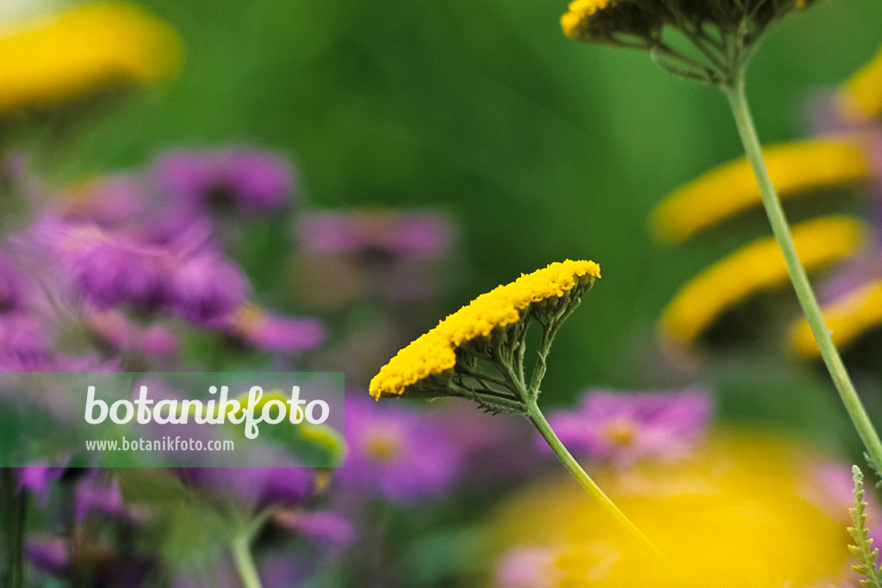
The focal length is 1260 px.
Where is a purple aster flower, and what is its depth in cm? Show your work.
Position in the image: (633, 425)
Edge pixels: (554, 429), (709, 417)
Apparent span = sqrt((709 - 554)^2 + (429 - 417)^2) = 155 px
Actual span ≈ 5.8 cm
Distance = focal length * actual span / apparent span = 1260 * 5.8 / 155 = 47.1 cm
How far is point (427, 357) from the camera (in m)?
0.291
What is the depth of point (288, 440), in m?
0.415
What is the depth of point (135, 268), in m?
0.461
